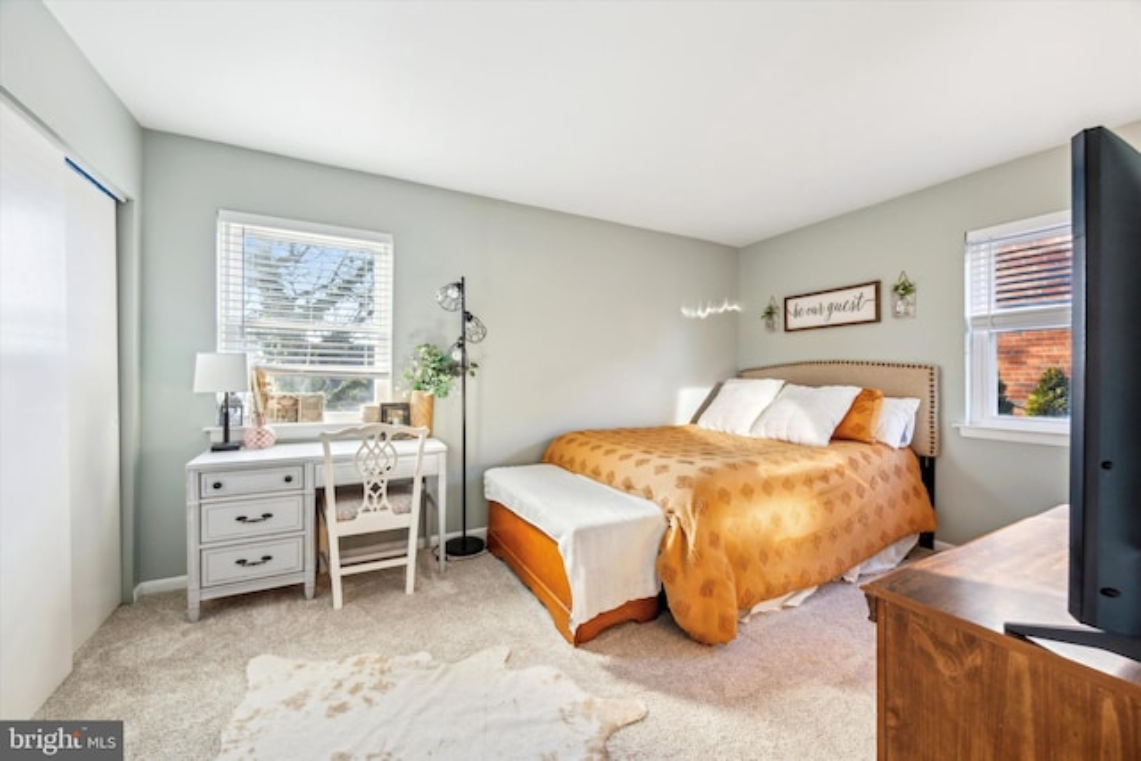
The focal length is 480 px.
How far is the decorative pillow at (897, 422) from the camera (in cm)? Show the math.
Endpoints: (903, 397), (893, 448)
Physical size ≈ 34.3 cm
Size in the image = sqrt((903 - 893)^2 + (448 - 397)^2) = 52 px
Depth = focal length * physical size / size in the image = 480 * 34.3 / 52 = 316.6 cm
